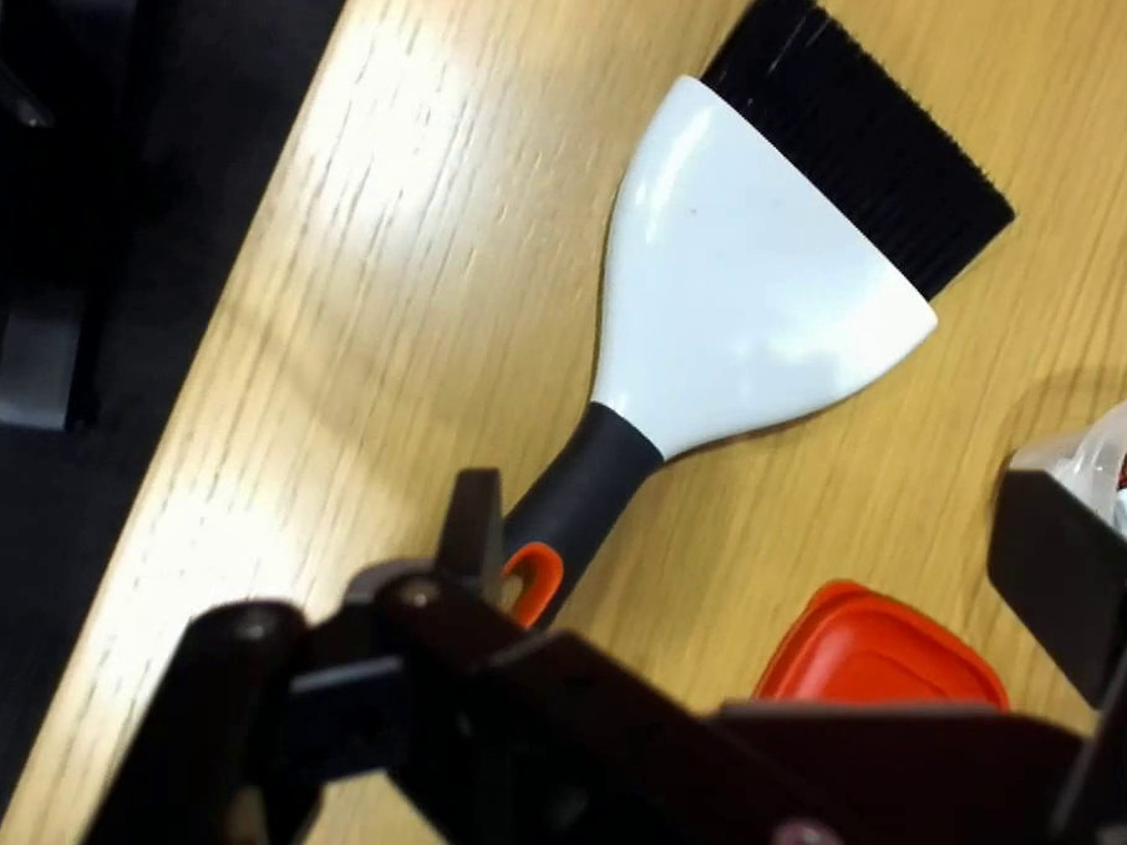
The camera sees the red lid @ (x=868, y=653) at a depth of 39 cm.
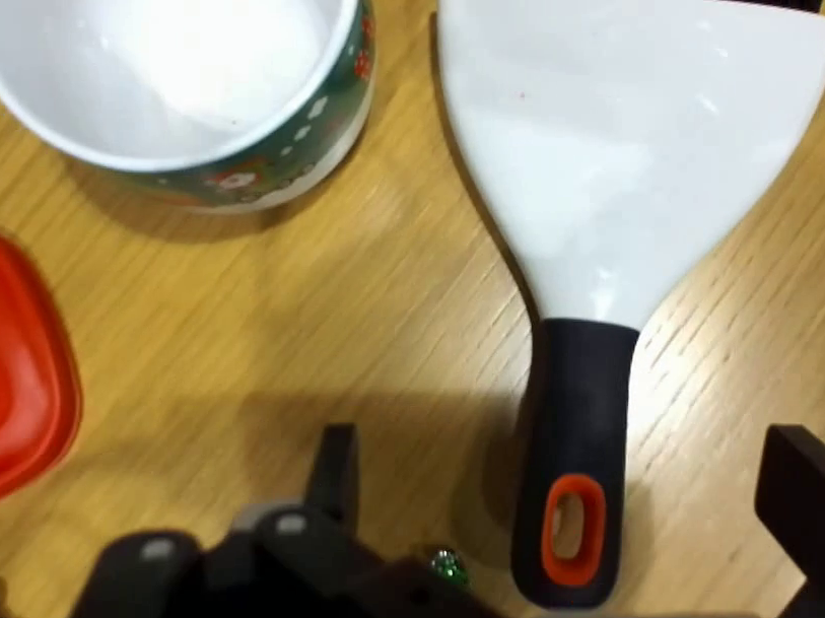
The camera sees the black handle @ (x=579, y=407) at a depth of 26 cm.
